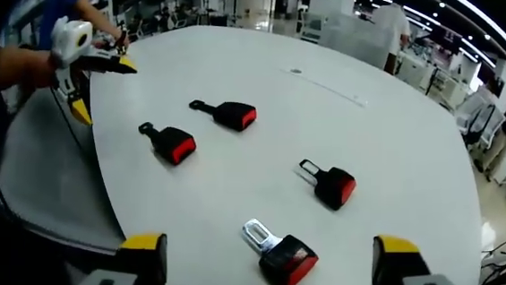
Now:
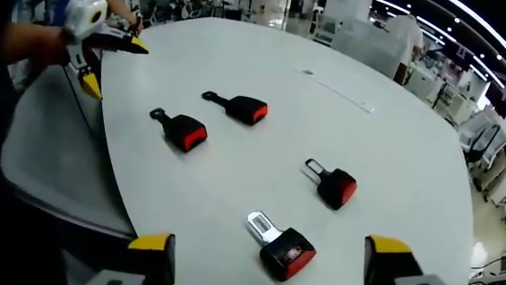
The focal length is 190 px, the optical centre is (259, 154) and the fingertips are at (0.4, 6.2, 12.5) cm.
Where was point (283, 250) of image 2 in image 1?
[283, 259]
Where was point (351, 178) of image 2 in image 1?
[349, 176]
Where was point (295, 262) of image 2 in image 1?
[297, 269]
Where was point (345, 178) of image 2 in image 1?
[342, 177]
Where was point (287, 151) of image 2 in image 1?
[278, 153]
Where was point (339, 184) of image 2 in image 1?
[337, 183]
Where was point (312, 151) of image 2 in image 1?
[305, 152]
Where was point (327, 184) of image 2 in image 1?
[324, 184]
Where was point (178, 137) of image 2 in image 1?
[167, 150]
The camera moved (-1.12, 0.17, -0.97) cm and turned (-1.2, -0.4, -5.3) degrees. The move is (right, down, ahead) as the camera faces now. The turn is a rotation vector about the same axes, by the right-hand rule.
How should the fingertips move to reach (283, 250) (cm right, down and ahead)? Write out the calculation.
In image 1: (283, 259)
Lens distortion: too large to triangulate
Depth by eye ≈ 17.8 cm
Right of the camera ≈ 2.5 cm
Down from the camera ≈ 9.9 cm
From the fingertips = (right, down, depth) − fingertips = (2.5, 9.9, 17.8) − (0.4, 6.2, 12.5) = (2.1, 3.7, 5.3) cm
Between the fingers? no
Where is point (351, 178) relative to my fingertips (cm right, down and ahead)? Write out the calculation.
In image 1: (349, 176)
Lens distortion: small
Corrected for the turn = (349, 176) rotated by (1.2, 0.4, 5.3) degrees = (348, 180)
Disparity in x = 348 − 351 = -3 px, too small to triangulate
Depth by eye ≈ 25.2 cm
Right of the camera ≈ 13.4 cm
Down from the camera ≈ 3.5 cm
From the fingertips = (right, down, depth) − fingertips = (13.4, 3.5, 25.2) − (0.4, 6.2, 12.5) = (13.0, -2.7, 12.7) cm
Between the fingers? no
